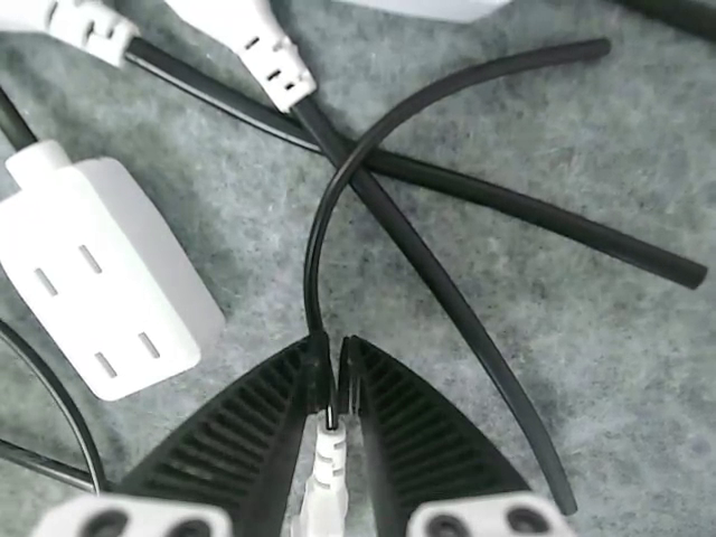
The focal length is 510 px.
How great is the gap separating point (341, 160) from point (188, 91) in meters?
0.036

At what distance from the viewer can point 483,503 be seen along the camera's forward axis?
0.249 ft

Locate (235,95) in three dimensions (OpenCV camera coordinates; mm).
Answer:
(-26, -37, 111)

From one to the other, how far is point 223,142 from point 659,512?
155mm

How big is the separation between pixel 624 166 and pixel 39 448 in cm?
17.6

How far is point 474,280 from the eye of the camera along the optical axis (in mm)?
125

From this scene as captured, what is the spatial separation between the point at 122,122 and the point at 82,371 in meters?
0.059

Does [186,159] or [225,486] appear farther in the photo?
[186,159]

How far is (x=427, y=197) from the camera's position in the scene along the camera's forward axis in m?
0.119

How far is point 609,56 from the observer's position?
4.24 inches

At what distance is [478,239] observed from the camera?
0.400 feet

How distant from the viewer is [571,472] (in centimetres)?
14.1

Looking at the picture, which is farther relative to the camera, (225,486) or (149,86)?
(149,86)

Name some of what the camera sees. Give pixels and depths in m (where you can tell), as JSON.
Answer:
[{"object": "curving black cord", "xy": [337, 190]}, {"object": "white socket", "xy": [102, 274], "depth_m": 0.109}]

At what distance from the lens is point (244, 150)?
11.9cm

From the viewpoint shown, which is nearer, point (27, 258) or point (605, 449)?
point (27, 258)

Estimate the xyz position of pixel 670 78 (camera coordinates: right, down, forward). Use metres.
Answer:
(0.068, -0.039, 0.108)

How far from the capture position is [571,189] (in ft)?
0.383
